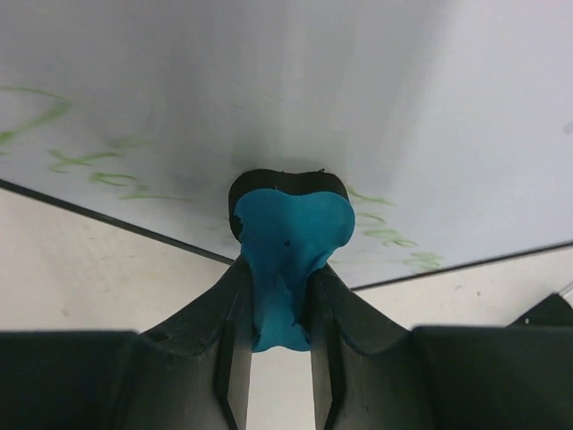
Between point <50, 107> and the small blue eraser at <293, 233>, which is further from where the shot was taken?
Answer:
Point <50, 107>
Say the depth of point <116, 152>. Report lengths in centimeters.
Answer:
Approx. 16.6 cm
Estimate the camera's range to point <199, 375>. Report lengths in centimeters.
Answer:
Approx. 5.3 cm
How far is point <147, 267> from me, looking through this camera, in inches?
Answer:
Approx. 7.9 in
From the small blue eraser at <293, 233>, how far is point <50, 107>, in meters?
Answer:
Approx. 0.109 m
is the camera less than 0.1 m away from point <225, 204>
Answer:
No
